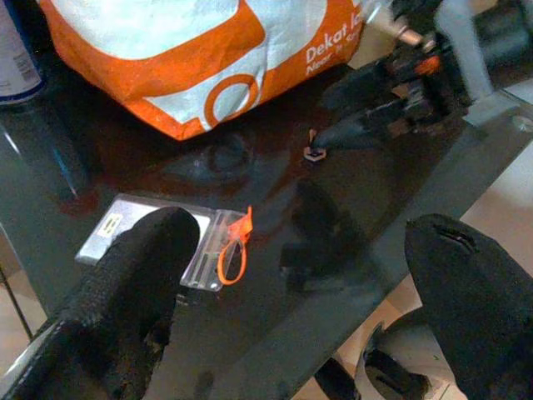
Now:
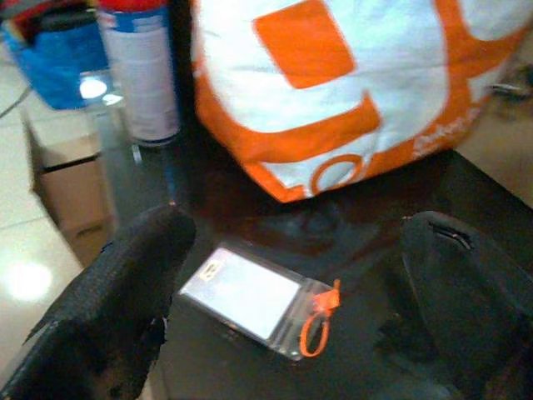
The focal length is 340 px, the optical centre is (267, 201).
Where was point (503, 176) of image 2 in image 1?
hidden
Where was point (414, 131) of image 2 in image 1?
[302, 41]
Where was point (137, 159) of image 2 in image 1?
out of view
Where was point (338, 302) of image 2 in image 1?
[252, 226]
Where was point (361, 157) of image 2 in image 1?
[253, 76]
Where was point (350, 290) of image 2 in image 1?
[263, 213]
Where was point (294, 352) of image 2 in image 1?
[213, 285]
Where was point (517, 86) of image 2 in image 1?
out of view
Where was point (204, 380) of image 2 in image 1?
hidden
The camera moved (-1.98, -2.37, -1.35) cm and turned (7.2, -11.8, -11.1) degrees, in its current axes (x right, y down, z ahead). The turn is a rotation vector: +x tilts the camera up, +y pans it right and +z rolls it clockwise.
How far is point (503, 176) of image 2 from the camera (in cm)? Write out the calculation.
In image 1: hidden, so can't triangulate
Depth by eye ≈ 37.0 cm
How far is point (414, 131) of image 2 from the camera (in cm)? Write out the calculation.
In image 1: (302, 41)
Lens distortion: small
Without the rotation = (302, 41) rotated by (-7.2, 11.8, 11.1) degrees = (398, 100)
Shift in y = 100 − 131 = -31 px
Pixels from centre = 100 − 201 = -101 px
Depth = (focal length × move down − pixels from centre × move ahead) / shift = (340 × (-2.37) − (-101) × (-1.35)) / (-31) = (-805.8 − 136.35) / (-31) = -942.15 / (-31) = 30.4 cm
